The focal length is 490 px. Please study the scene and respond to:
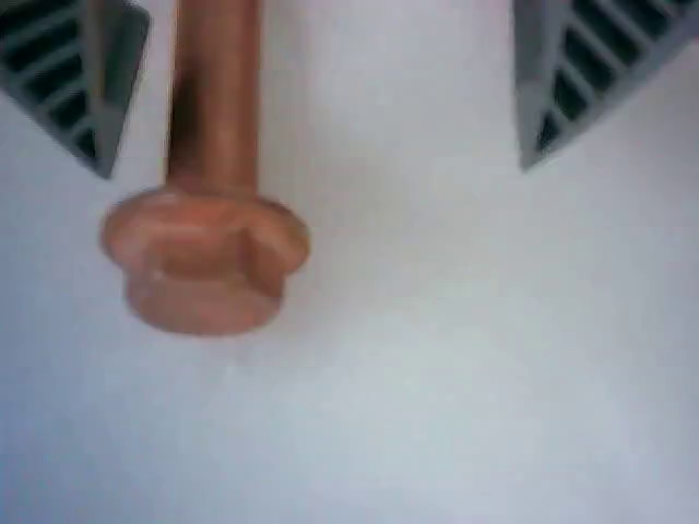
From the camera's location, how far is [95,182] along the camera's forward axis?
0.466ft

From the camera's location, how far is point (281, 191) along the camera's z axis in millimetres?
138

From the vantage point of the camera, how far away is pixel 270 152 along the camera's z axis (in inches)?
5.25

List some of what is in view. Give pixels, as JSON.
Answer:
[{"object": "copper bolt", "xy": [208, 257]}]
